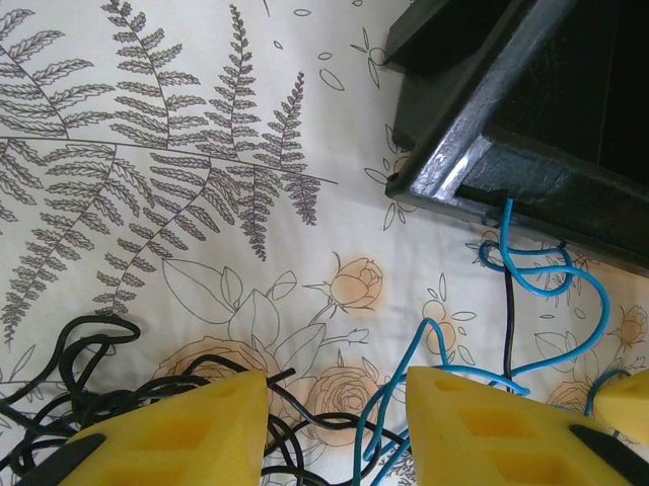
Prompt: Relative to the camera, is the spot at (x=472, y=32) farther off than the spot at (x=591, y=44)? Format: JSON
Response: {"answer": false}

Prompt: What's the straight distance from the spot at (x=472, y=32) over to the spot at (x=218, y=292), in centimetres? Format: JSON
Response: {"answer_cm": 9.9}

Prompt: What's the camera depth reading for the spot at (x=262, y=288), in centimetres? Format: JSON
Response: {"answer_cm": 12.1}

